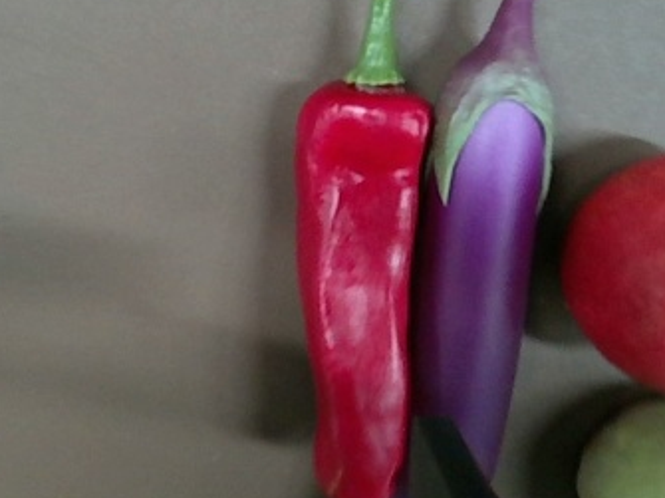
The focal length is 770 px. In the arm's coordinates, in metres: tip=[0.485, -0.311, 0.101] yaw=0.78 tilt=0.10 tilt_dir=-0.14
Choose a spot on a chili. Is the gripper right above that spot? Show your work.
Chili: at (360, 280)
Where the gripper would land: (186, 295)
Offset right in the picture ~ 0.053 m
Offset up in the picture ~ 0.015 m
Picture right, in the arm's axes = (cos(yaw), sin(yaw)) = (cos(0.78), sin(0.78)) = (0.711, 0.703)
Picture up, in the arm's axes = (-sin(yaw), cos(yaw)) = (-0.703, 0.711)
Move = offset right * picture right + offset up * picture up = 0.053 * (0.711, 0.703) + 0.015 * (-0.703, 0.711) = (0.027, 0.048) m
New position = tip + move = (0.485, -0.311) + (0.027, 0.048) = (0.512, -0.263) m
Distance to move = sqrt(0.027**2 + 0.048**2) = 0.055 m
Lined up (within 0.02 m)? 0.055 >= 0.02, so no
